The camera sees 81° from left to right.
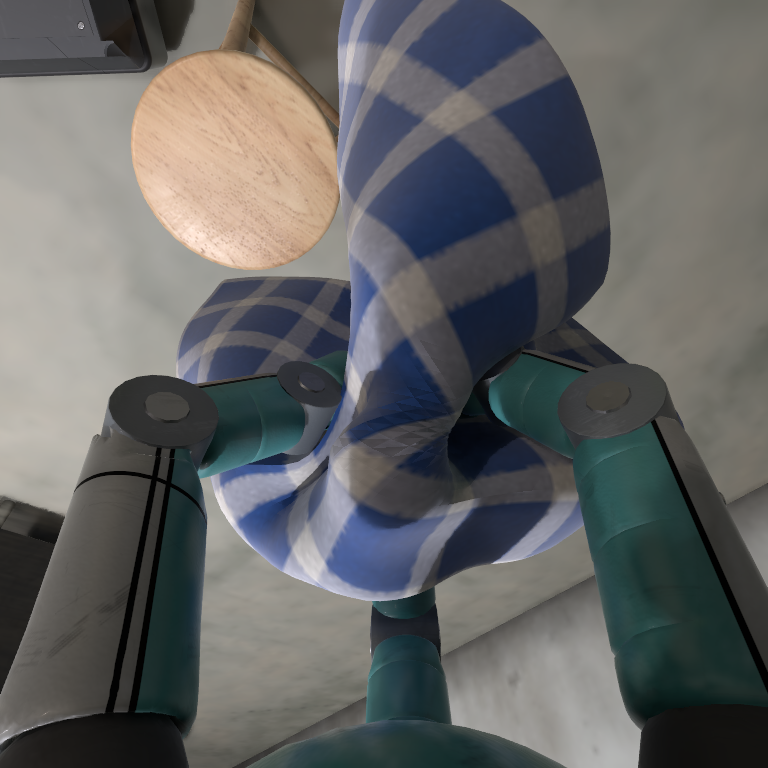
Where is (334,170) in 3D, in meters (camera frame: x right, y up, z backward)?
(-0.072, 0.312, -0.659)

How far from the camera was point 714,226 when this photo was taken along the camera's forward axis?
4.172ft

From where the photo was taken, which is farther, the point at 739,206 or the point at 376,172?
the point at 739,206

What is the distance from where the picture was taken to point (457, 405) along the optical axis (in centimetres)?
8.9

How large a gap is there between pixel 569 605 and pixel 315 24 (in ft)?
8.95

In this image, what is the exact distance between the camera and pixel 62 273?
1148mm

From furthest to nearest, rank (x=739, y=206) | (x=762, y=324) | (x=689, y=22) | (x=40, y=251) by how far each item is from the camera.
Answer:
(x=762, y=324) → (x=739, y=206) → (x=40, y=251) → (x=689, y=22)

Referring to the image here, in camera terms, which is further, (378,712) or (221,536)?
(221,536)

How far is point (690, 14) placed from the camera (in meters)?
0.96

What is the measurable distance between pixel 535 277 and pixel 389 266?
3.2cm

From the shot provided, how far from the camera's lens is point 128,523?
59 mm

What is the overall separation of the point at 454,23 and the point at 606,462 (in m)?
0.11

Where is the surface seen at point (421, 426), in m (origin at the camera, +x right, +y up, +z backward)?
(0.007, -0.008, -0.085)

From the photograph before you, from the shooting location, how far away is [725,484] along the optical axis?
2058 millimetres

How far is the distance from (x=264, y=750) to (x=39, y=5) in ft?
15.06

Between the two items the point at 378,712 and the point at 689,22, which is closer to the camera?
the point at 378,712

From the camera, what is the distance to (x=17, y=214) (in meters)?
1.05

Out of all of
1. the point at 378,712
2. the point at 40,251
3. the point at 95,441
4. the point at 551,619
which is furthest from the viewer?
the point at 551,619

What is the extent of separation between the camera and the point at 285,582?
7.037ft

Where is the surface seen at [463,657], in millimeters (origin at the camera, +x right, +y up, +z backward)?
(486, -1672, -2757)

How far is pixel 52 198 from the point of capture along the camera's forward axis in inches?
41.03

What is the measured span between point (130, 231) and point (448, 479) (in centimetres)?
125.6

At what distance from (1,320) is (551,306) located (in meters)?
1.54
